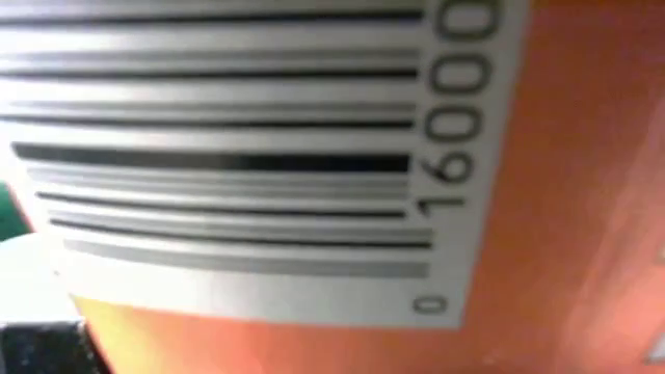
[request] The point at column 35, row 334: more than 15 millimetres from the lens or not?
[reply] Yes
